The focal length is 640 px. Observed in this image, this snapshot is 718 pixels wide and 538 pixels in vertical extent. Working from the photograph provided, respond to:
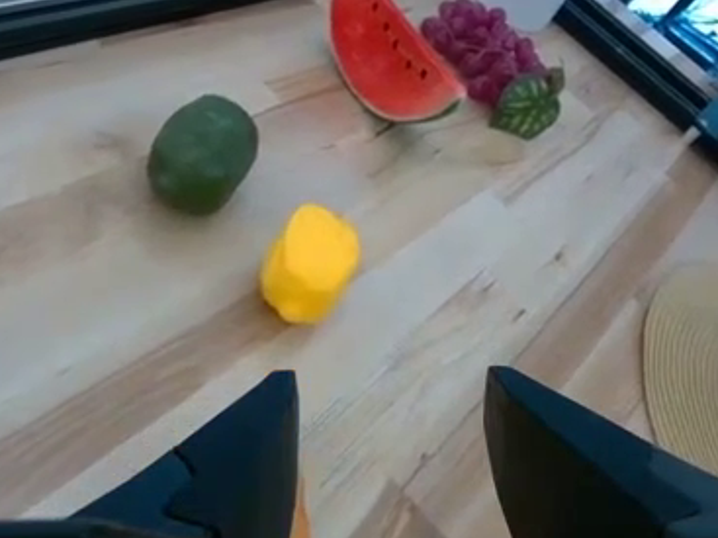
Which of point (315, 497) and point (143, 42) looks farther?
point (143, 42)

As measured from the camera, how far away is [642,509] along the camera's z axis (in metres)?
0.062

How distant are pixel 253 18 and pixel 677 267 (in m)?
0.393

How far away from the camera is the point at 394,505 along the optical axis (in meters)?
0.301

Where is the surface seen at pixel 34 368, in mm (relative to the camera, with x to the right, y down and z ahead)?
(-142, 43, 268)

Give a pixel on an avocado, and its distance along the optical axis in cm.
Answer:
(204, 149), 32.6 cm

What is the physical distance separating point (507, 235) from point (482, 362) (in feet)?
0.389

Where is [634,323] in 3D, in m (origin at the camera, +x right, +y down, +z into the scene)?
(0.197, 0.040, 0.460)

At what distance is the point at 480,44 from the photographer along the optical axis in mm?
547

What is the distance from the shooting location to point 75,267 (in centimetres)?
30.4

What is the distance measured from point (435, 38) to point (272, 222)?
0.286 m

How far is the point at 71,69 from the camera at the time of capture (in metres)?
0.377

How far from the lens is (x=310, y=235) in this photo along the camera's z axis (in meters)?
0.319

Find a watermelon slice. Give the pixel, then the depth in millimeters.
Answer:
(386, 36), 452 millimeters

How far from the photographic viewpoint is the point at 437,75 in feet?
1.390

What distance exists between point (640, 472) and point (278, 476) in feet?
0.143

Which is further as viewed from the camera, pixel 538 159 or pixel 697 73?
pixel 697 73

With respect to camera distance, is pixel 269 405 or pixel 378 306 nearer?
pixel 269 405

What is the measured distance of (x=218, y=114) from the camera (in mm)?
340
